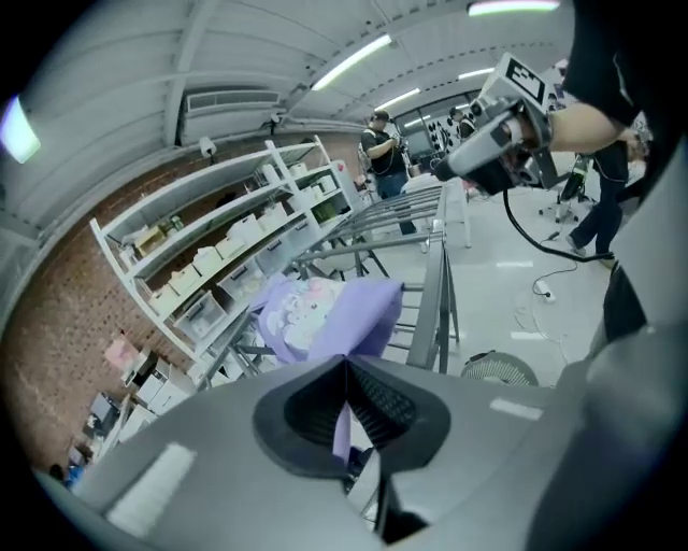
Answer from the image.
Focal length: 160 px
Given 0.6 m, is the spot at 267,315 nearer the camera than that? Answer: yes
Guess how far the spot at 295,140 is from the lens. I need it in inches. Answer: about 101 in
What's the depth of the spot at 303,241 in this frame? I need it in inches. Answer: about 77 in
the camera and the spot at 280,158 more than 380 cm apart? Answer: no
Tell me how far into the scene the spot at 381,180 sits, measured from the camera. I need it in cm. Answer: about 178 cm
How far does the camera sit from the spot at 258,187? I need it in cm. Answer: about 207 cm
